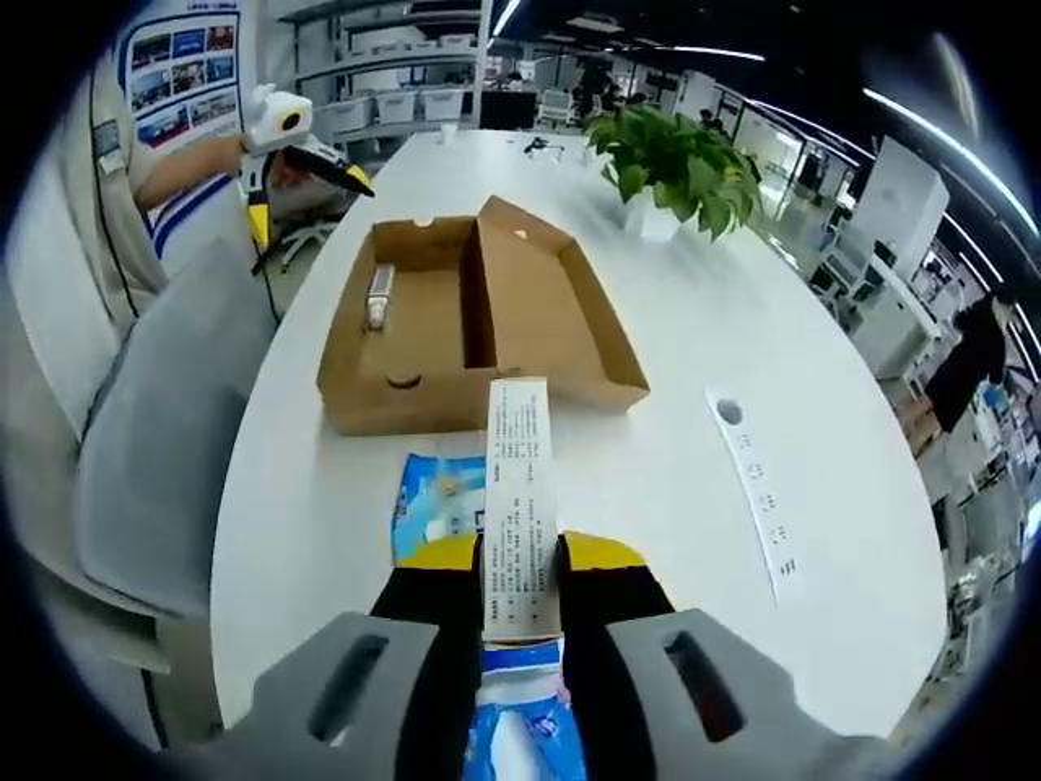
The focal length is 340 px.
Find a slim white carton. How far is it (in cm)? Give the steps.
Pixel: (521, 488)
Endpoints: (485, 511), (557, 511)
Apparent size = 557 - 485 = 72 px
Physical size: about 2.7 cm
Depth = focal length * physical size / apparent size = 340 * 2.7 / 72 = 12.8 cm
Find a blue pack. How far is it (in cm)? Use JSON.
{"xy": [436, 498], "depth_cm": 24.9}
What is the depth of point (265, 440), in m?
0.293
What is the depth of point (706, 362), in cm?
43.1
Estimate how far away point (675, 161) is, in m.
0.462
